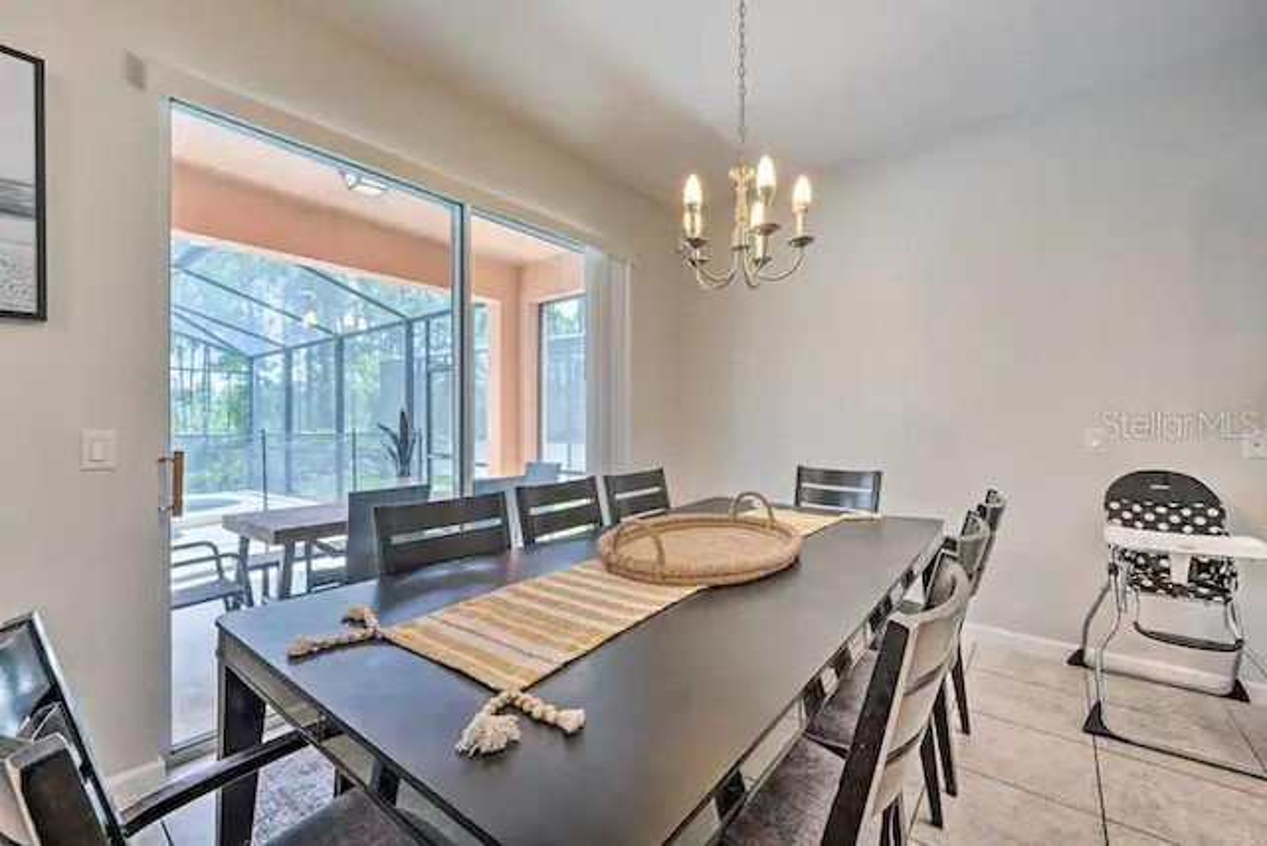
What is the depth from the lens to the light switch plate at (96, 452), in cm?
173.4
